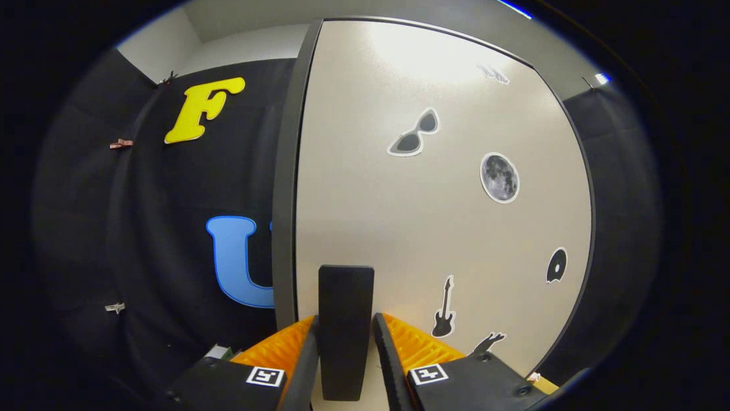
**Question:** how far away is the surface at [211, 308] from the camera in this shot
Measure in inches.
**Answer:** 18 in

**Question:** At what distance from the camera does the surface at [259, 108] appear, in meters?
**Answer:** 0.59 m

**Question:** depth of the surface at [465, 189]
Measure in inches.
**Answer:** 6 in

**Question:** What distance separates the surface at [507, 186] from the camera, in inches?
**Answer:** 6 in

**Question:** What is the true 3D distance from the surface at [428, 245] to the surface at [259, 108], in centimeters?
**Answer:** 72 cm

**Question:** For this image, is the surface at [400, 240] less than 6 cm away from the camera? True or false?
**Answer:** False

